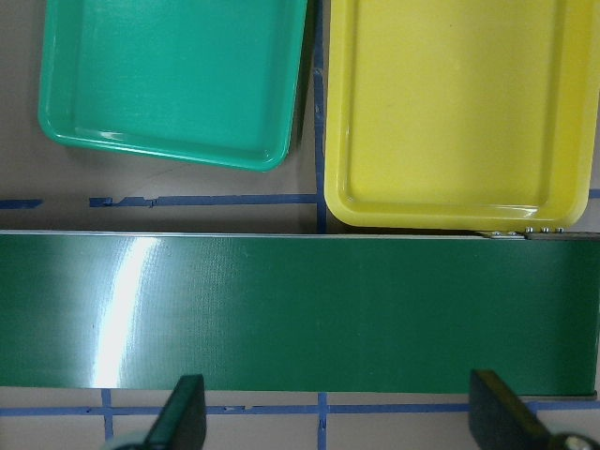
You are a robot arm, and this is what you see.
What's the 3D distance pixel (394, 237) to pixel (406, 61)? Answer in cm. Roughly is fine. Around 19 centimeters, point to point.
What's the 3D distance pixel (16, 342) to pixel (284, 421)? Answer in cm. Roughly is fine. Around 29 centimeters, point to point.
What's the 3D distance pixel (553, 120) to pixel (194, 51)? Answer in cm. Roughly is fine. Around 38 centimeters, point to point.
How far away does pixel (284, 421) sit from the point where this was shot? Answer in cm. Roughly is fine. About 49 centimeters from the camera.
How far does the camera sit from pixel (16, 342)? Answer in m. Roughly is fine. I'd estimate 0.41 meters.
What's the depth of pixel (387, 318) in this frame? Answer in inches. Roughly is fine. Pixel (387, 318) sits about 16 inches away.
